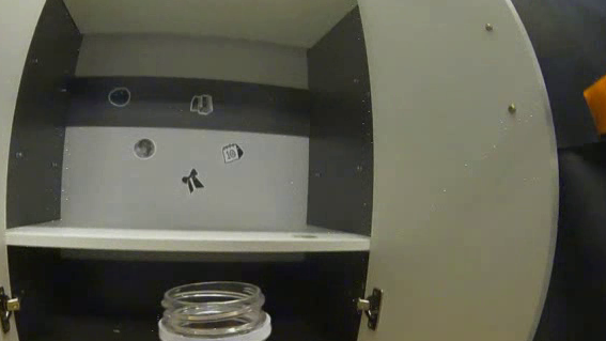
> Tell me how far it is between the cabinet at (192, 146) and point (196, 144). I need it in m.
Just about 0.008 meters.
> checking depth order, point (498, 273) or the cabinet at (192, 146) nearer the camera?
Point (498, 273) sits closer.
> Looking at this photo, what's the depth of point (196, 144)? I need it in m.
It's roughly 0.611 meters from the lens.
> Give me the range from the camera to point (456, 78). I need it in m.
Roughly 0.314 meters from the viewpoint.
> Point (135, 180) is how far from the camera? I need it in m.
Roughly 0.564 meters from the viewpoint.
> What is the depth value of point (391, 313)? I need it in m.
Roughly 0.369 meters.
